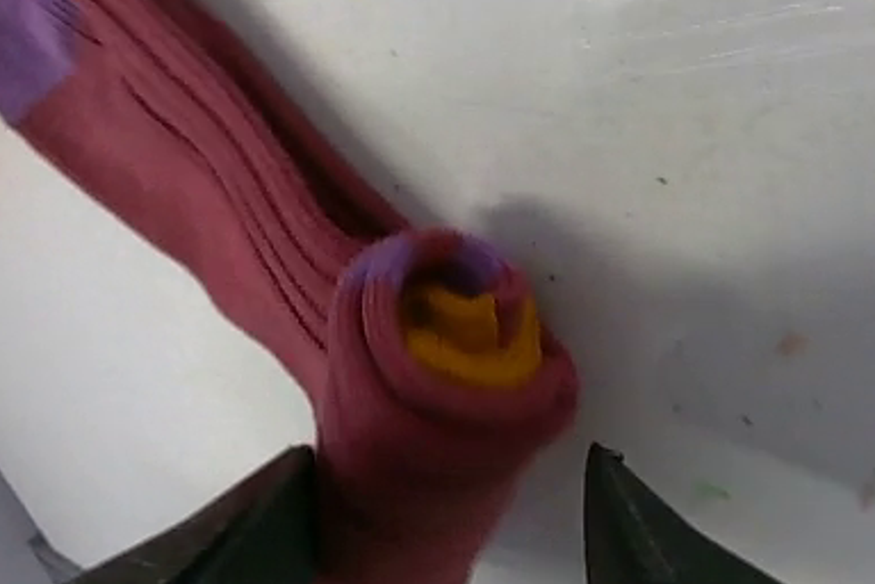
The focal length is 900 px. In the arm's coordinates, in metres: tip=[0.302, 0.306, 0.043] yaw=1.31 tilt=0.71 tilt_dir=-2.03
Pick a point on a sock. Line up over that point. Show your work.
Sock: pixel (399, 322)
Where the gripper would land: (448, 473)
Error right in the image ≈ -0.010 m
Error up in the image ≈ 0.026 m
Image right, in the arm's axes = (cos(yaw), sin(yaw)) = (cos(1.31), sin(1.31)) = (0.258, 0.966)
Image up, in the arm's axes = (-sin(yaw), cos(yaw)) = (-0.966, 0.258)
Move = error right × image right + error up × image up = -0.010 × (0.258, 0.966) + 0.026 × (-0.966, 0.258) = (-0.028, -0.003) m
Target = tip + move = (0.302, 0.306) + (-0.028, -0.003) = (0.274, 0.303) m
Distance to move = √((-0.028)² + (-0.003)²) = 0.028 m
Lined up already (within 0.02 m)? 0.028 ≥ 0.02, so no
